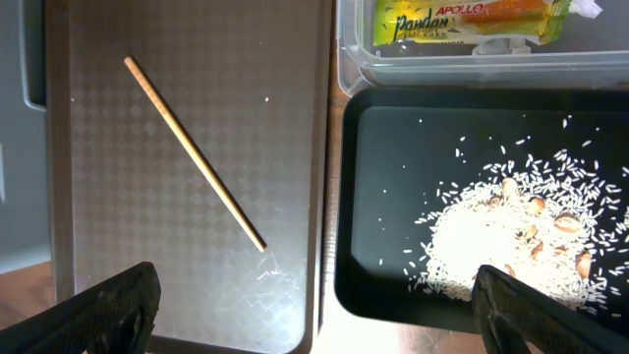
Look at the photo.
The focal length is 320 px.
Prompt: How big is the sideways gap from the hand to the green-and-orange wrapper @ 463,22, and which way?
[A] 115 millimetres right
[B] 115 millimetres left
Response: [A]

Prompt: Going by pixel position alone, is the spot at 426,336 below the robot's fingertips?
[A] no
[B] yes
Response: [B]

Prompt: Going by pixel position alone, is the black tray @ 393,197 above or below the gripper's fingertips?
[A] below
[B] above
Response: [B]

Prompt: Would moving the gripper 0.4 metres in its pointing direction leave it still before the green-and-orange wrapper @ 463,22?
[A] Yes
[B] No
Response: [B]

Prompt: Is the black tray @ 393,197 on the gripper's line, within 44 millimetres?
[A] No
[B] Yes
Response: [A]

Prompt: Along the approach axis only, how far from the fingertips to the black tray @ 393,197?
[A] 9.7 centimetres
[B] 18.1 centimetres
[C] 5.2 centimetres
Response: [B]

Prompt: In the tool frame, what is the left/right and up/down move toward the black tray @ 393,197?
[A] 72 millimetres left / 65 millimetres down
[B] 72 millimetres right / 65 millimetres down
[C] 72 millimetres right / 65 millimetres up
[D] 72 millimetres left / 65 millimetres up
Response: [B]

